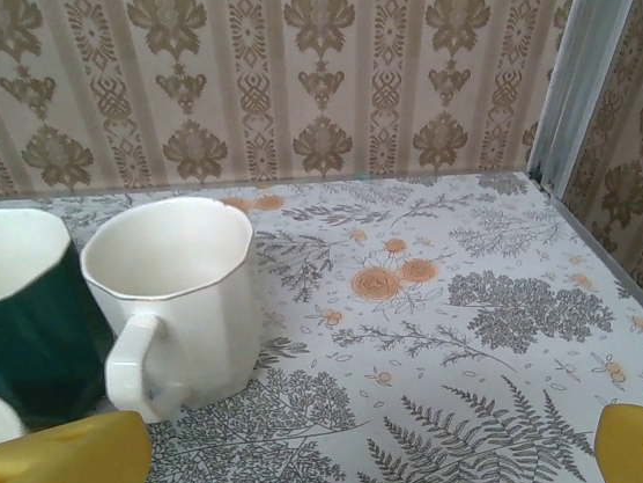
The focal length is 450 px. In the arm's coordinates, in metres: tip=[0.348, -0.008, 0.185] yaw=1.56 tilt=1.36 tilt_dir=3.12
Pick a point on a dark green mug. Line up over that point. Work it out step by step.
Dark green mug: pixel (30, 328)
Where the gripper would land: below the image
Gap right in the image ≈ -0.159 m
Gap up in the image ≈ 0.098 m
Image right, in the arm's axes = (cos(yaw), sin(yaw)) = (cos(1.56), sin(1.56)) = (0.011, 1.000)
Image up, in the arm's axes = (-sin(yaw), cos(yaw)) = (-1.000, 0.011)
Move = gap right × image right + gap up × image up = -0.159 × (0.011, 1.000) + 0.098 × (-1.000, 0.011) = (-0.100, -0.158) m
Goal = tip + move = (0.348, -0.008) + (-0.100, -0.158) = (0.248, -0.166) m
Length of the move = √((-0.100)² + (-0.158)²) = 0.187 m
Lined up before the move (within 0.02 m)? 0.187 ≥ 0.02, so no
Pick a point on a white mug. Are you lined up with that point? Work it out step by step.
White mug: pixel (179, 293)
Where the gripper would land: below the image
Gap right in the image ≈ -0.084 m
Gap up in the image ≈ 0.101 m
Image right, in the arm's axes = (cos(yaw), sin(yaw)) = (cos(1.56), sin(1.56)) = (0.011, 1.000)
Image up, in the arm's axes = (-sin(yaw), cos(yaw)) = (-1.000, 0.011)
Move = gap right × image right + gap up × image up = -0.084 × (0.011, 1.000) + 0.101 × (-1.000, 0.011) = (-0.102, -0.083) m
Goal = tip + move = (0.348, -0.008) + (-0.102, -0.083) = (0.246, -0.091) m
Length of the move = √((-0.102)² + (-0.083)²) = 0.132 m
Lined up (within 0.02 m)? 0.132 ≥ 0.02, so no
